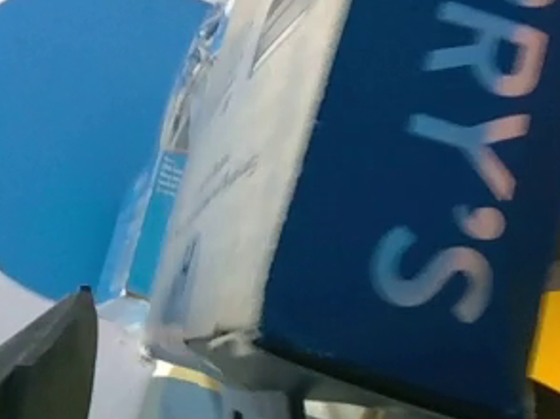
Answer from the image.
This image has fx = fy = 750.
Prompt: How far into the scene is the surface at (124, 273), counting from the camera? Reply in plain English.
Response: The range from the camera to the surface at (124, 273) is 0.317 m.

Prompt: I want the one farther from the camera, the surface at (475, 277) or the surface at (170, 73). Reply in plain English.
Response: Depth comparison of the surface at (475, 277) and the surface at (170, 73): the farther is the surface at (170, 73).

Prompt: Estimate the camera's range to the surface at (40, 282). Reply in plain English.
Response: From where the picture was taken, the surface at (40, 282) is about 0.389 m away.

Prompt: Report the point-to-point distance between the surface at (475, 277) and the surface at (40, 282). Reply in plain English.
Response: The straight-line distance between the surface at (475, 277) and the surface at (40, 282) is 0.343 m.

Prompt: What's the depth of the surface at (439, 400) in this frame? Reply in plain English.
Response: The depth at the surface at (439, 400) is 0.078 m.

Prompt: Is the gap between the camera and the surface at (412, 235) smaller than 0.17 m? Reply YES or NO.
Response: YES

